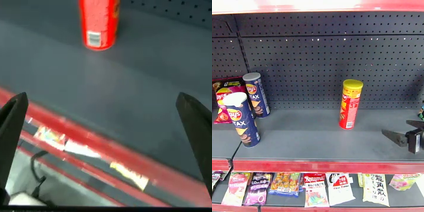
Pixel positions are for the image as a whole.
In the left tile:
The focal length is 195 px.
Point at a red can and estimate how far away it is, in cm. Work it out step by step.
Position in the image: (99, 22)
Edge pixels: (82, 25), (117, 25)
Span in pixels = 117 − 82 = 35 px
Actual span ≈ 6.1 cm
Distance from the camera = focal length × actual span ÷ span in pixels = 195 × 6.1 ÷ 35 = 34.0 cm
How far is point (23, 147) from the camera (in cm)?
112.4
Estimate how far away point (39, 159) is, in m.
1.083
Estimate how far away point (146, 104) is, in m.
0.318
